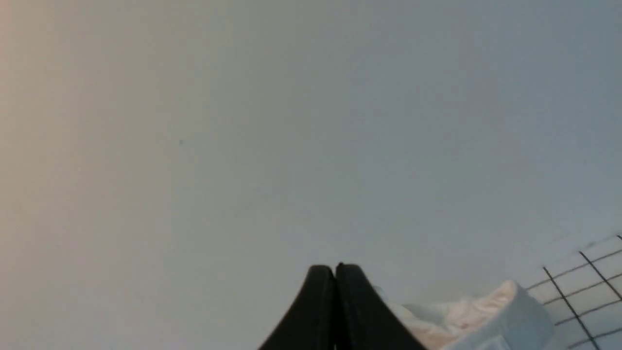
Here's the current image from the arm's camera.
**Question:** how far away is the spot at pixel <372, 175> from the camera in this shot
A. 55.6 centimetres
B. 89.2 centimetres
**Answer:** A. 55.6 centimetres

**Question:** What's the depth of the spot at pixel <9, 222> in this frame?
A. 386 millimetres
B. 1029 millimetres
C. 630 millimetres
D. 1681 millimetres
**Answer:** C. 630 millimetres

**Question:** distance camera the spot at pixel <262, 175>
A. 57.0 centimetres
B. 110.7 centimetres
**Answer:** A. 57.0 centimetres

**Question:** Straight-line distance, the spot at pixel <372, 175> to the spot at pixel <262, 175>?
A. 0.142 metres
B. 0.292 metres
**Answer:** A. 0.142 metres

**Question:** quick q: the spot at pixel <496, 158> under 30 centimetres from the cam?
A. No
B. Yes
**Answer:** A. No

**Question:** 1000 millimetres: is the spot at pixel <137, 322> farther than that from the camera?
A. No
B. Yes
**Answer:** A. No

